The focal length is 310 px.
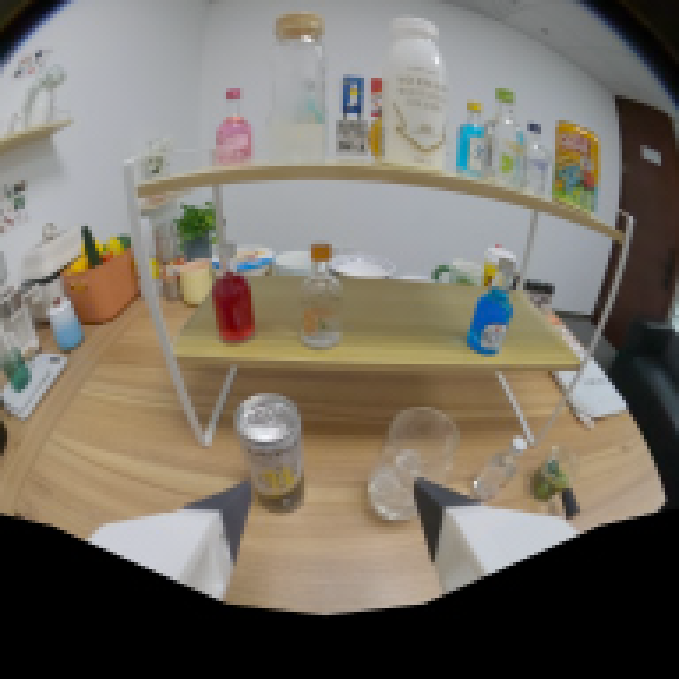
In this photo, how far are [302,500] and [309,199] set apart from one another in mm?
1936

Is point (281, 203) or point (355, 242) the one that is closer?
point (281, 203)

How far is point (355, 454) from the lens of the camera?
1.243 ft

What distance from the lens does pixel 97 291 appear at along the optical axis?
549mm

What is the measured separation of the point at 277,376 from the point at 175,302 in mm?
399

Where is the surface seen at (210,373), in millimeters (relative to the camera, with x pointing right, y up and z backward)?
(-219, -58, -492)

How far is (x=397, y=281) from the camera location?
0.445 m

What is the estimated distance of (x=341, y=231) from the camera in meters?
2.022

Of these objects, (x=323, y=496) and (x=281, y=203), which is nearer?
(x=323, y=496)

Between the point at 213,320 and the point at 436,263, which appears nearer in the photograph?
the point at 213,320

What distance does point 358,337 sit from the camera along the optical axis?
31.8 centimetres

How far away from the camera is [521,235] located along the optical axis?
1.976 m

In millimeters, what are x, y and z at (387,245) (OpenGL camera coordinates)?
(337, 654, -2076)

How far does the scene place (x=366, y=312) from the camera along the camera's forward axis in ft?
1.188

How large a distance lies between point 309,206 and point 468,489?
1.951 m

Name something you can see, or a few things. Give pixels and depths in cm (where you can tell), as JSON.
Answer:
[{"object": "blue bottle", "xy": [493, 316], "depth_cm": 27.5}, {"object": "clear empty glass", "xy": [411, 461]}, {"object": "big white jug", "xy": [415, 90], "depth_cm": 16.2}, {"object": "wooden table", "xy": [125, 436], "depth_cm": 35.9}, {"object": "small clear bottle", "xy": [503, 468]}, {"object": "silver drink can", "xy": [270, 450], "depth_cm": 22.9}]

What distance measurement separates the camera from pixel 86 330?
0.575m

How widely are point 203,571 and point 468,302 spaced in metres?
0.417
